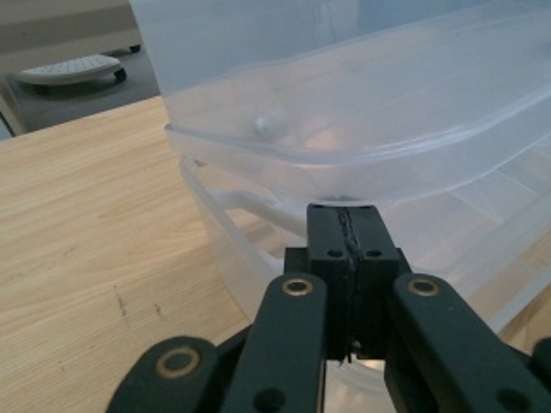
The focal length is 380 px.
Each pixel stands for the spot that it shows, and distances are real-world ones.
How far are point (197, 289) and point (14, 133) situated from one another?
1.314m

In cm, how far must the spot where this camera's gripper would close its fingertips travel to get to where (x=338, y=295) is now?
3.6

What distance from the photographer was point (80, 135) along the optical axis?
429mm

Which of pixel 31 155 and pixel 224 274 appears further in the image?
pixel 31 155

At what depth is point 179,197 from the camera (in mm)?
352

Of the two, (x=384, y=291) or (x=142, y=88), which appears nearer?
(x=384, y=291)

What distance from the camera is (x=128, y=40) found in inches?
51.86

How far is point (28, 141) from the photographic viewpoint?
422 millimetres

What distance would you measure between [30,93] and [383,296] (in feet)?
6.836

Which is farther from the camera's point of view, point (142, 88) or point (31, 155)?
point (142, 88)

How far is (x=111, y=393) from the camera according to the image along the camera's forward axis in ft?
0.749

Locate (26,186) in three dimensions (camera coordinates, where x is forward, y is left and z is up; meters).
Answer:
(0.367, 0.234, 0.019)

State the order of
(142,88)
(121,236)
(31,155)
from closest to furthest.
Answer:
(121,236), (31,155), (142,88)

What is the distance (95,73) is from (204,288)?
5.786 ft

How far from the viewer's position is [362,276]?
0.255ft

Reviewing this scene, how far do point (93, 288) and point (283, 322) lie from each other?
0.261 metres

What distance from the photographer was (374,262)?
77 mm

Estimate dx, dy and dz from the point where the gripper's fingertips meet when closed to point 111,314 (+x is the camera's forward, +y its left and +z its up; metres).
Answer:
(0.154, 0.131, -0.068)

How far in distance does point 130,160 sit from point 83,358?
209 mm

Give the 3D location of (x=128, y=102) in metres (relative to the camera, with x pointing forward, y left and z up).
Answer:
(1.681, 0.643, 0.457)

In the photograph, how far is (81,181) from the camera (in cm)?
37.1

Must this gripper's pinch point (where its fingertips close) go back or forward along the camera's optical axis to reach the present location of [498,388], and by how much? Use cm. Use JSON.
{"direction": "back", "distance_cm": 6.7}

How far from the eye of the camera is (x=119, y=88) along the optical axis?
5.799 ft

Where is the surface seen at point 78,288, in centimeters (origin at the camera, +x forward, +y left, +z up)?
(28.3, 14.4, -6.0)

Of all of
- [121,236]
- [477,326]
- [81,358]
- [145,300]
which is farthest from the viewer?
[121,236]

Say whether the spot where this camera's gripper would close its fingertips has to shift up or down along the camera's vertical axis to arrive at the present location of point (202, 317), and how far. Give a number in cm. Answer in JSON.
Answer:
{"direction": "down", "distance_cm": 7.0}
